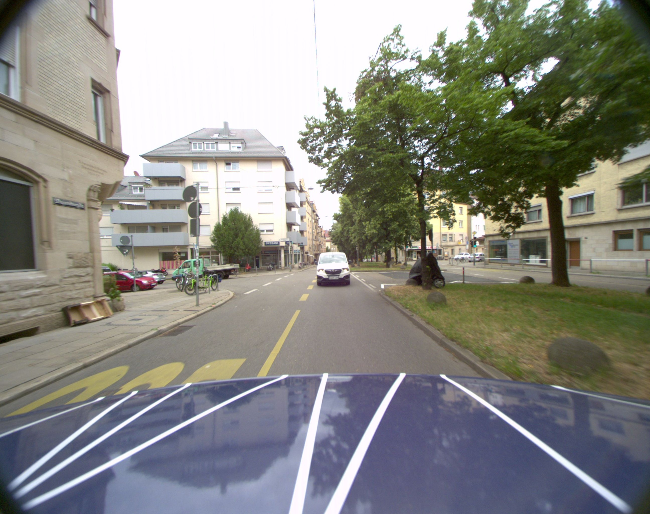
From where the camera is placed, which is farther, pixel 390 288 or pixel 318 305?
pixel 390 288

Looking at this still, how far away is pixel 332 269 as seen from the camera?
41.5ft

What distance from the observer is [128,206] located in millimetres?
29548

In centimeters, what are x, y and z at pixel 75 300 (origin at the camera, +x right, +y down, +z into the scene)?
(-634, 103, 578)

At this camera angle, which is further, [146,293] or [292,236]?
[292,236]

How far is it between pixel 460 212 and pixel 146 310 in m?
60.9

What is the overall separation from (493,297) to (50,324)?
11.7 metres

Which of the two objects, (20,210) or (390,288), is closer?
(20,210)

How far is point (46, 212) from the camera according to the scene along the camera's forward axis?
17.2 feet

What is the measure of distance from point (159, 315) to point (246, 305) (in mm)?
2644

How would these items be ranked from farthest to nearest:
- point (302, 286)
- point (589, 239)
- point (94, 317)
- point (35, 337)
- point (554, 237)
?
point (589, 239) → point (302, 286) → point (554, 237) → point (94, 317) → point (35, 337)

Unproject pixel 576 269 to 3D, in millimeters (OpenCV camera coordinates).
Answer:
(19277, 765, 17593)

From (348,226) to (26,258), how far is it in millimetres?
26660

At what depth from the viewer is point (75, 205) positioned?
5839 mm

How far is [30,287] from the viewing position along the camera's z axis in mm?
4931

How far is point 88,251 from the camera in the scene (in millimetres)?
6222

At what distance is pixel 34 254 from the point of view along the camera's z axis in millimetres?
5122

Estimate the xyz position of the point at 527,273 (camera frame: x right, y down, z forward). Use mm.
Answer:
(14602, 1045, 16522)

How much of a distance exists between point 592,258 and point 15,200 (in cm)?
2804

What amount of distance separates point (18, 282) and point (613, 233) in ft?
90.5

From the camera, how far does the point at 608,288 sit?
9728 mm

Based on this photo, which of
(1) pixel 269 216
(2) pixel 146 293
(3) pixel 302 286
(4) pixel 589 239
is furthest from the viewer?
(1) pixel 269 216

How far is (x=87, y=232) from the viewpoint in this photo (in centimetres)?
620
